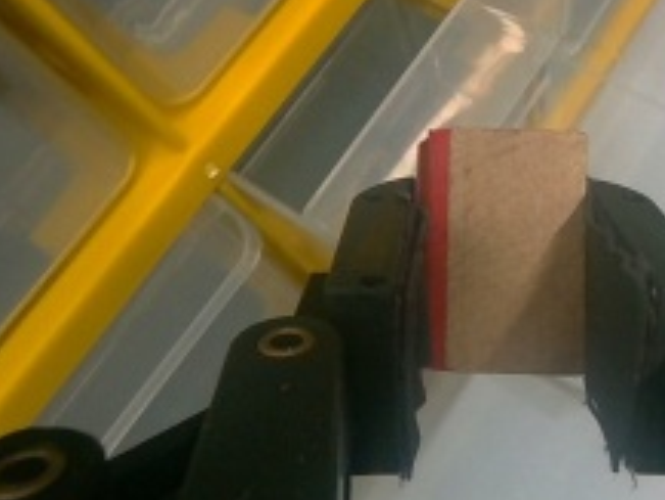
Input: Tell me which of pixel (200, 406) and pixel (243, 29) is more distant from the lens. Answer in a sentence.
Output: That's pixel (200, 406).
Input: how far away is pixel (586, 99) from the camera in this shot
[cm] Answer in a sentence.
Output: That's 32.4 centimetres.
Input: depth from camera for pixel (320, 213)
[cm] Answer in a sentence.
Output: I'd say 14.2 centimetres.
